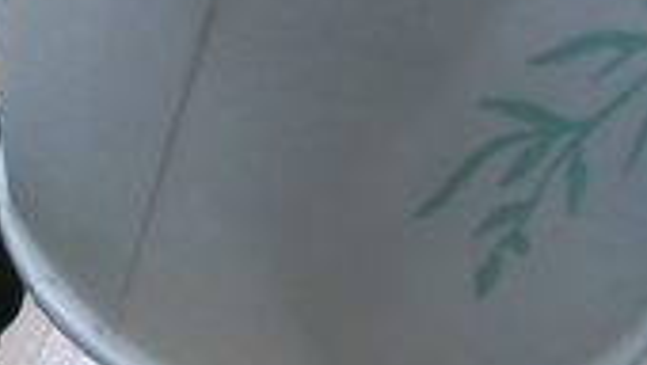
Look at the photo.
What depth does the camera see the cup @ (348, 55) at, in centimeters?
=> 5.0 centimeters.
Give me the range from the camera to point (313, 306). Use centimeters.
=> 6.1 centimeters.
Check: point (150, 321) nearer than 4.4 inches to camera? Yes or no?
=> Yes.
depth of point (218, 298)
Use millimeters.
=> 62 millimeters.
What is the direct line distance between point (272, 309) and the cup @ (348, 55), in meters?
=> 0.022 meters.
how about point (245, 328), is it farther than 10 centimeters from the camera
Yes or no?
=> No.
